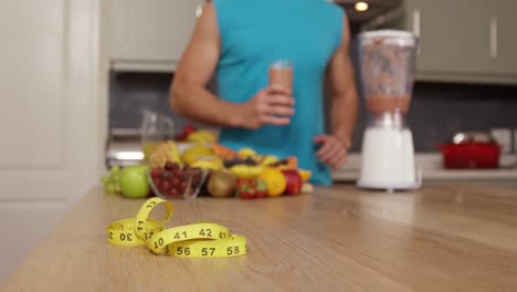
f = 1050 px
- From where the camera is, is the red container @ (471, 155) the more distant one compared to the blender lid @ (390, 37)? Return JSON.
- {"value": true}
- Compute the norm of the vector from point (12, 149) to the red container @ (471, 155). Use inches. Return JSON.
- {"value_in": 74.5}
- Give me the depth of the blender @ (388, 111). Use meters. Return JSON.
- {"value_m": 2.567}
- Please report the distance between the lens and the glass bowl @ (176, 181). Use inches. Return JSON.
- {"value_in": 88.4}
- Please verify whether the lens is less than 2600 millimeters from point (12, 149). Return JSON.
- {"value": false}
